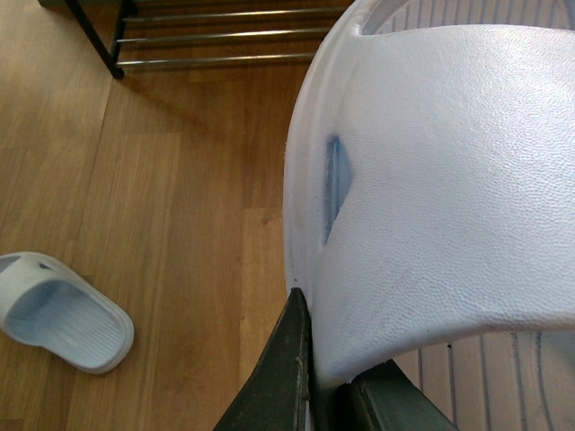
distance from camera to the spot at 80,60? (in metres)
Approx. 0.677m.
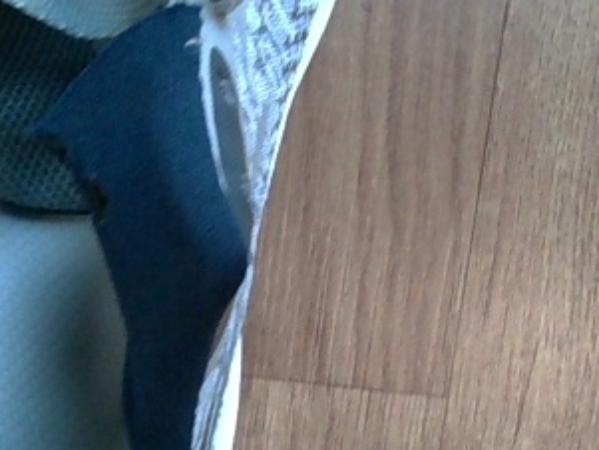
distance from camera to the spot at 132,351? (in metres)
Approx. 0.092m.
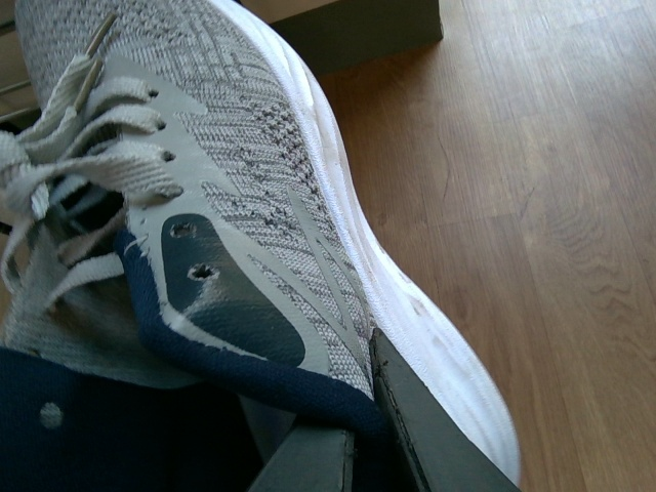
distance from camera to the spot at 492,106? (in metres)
Approx. 0.596m.
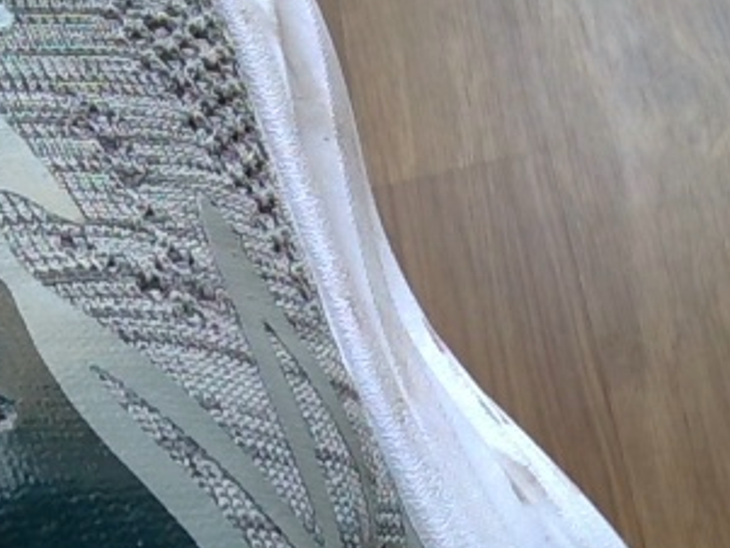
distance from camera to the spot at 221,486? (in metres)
Approx. 0.071m.
